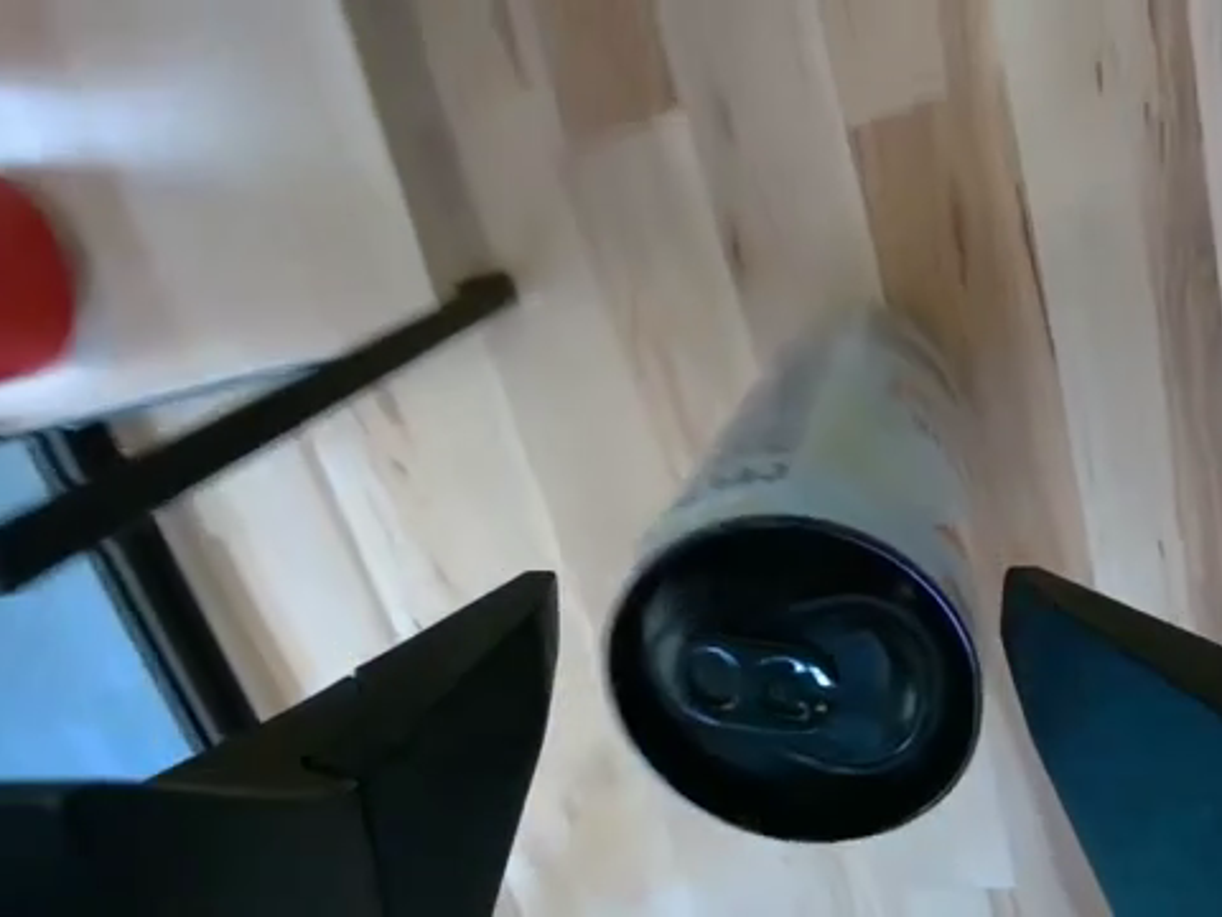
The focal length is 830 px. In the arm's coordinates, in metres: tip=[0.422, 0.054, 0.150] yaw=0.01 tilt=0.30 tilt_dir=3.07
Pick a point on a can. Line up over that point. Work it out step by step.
Can: at (790, 640)
Going straight down, the gripper lands at: (789, 610)
Error right in the image ≈ 0.000 m
Error up in the image ≈ -0.003 m
Image right, in the arm's axes = (cos(yaw), sin(yaw)) = (cos(0.01), sin(0.01)) = (1.000, 0.010)
Image up, in the arm's axes = (-sin(yaw), cos(yaw)) = (-0.010, 1.000)
Move = error right × image right + error up × image up = 0.000 × (1.000, 0.010) + (-0.003) × (-0.010, 1.000) = (0.000, -0.003) m
Target = tip + move = (0.422, 0.054) + (0.000, -0.003) = (0.422, 0.051) m
Length of the move = √(0.000² + (-0.003)²) = 0.003 m
Lined up before moving (within 0.02 m)? 0.003 < 0.02, so yes
